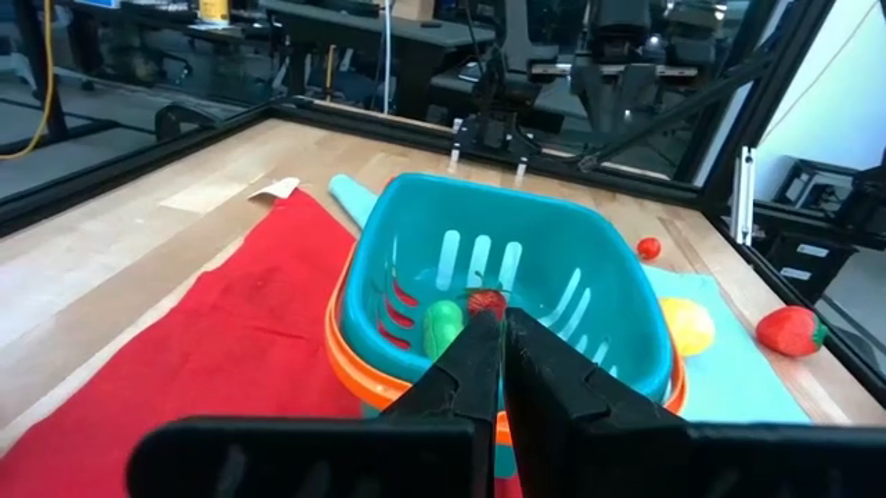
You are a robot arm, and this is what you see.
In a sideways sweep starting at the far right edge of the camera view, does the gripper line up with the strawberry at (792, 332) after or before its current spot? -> Before
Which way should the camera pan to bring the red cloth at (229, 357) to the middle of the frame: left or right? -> Left
